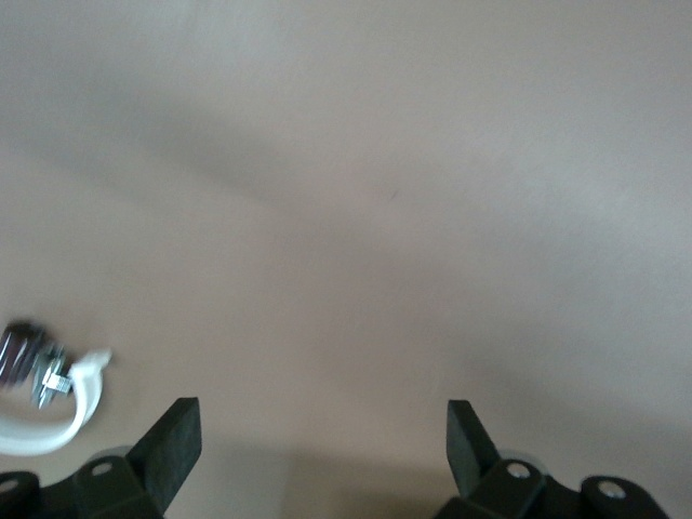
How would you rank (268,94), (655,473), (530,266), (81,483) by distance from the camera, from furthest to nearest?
(655,473) > (530,266) > (268,94) > (81,483)

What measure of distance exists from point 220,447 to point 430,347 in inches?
9.66

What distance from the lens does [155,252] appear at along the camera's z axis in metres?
0.359

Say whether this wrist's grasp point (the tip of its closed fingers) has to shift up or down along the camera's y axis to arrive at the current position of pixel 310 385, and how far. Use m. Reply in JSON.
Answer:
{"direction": "down", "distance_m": 0.055}

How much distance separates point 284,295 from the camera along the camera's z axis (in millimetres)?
370

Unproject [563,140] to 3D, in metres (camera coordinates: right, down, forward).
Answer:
(0.162, -0.094, 0.315)

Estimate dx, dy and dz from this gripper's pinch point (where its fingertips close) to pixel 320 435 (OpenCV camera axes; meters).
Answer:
(-0.019, 0.112, 0.262)

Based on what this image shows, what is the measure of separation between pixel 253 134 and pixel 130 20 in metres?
0.113

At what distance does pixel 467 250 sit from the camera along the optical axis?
34.9 centimetres

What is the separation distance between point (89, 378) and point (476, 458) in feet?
1.301

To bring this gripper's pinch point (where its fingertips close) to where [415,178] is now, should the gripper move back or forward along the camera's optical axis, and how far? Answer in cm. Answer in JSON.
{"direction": "forward", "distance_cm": 16.5}

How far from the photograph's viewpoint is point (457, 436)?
0.445 feet

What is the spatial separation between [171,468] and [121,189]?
27.9 cm

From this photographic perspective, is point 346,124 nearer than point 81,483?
No

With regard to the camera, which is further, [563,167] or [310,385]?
[310,385]

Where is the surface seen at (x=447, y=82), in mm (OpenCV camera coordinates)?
(71, -132, 303)

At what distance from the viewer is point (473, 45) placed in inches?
11.58

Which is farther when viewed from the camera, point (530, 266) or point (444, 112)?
point (530, 266)

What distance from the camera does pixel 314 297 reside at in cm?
37.0

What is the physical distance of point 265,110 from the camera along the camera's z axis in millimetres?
314

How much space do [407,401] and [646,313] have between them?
0.749 ft

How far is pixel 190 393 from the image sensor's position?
16.25 inches

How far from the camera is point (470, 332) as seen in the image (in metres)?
0.378

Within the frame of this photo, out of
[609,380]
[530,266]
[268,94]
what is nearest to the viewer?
[268,94]

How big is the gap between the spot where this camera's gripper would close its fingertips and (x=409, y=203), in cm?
21.3

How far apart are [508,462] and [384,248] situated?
0.250 m

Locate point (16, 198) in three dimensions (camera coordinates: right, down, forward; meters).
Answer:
(-0.277, -0.055, 0.346)
